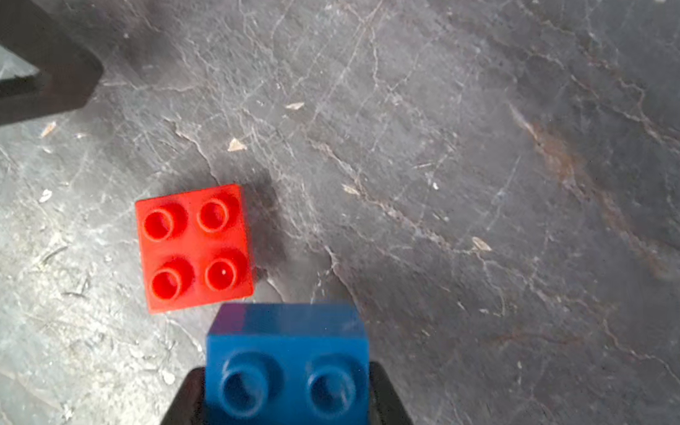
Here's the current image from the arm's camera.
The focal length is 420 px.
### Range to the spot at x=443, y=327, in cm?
15.1 cm

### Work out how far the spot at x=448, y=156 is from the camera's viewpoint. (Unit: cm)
15.0 cm

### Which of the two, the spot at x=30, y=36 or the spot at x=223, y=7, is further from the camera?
the spot at x=223, y=7

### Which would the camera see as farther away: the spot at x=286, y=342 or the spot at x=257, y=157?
the spot at x=257, y=157

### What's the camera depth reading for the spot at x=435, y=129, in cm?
14.9 cm

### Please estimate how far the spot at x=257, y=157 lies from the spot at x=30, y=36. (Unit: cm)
7.4 cm

